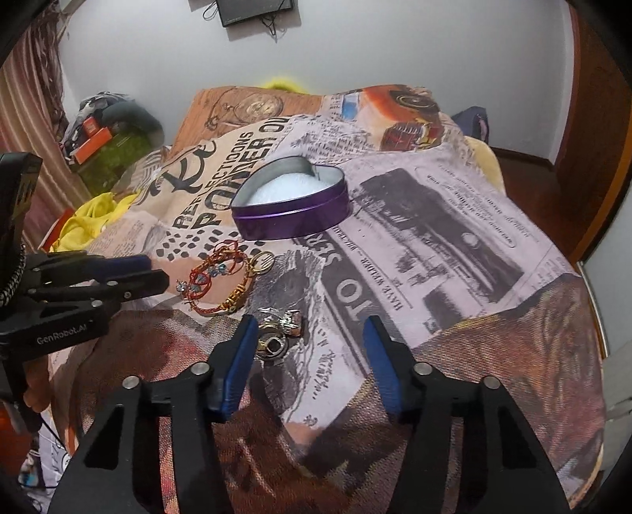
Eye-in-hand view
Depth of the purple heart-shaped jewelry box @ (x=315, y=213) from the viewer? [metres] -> 0.190m
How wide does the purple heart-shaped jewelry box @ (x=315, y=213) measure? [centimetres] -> 9.7cm
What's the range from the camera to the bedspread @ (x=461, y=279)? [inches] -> 5.3in
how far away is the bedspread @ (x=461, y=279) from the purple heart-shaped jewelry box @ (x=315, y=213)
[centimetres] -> 11.9cm
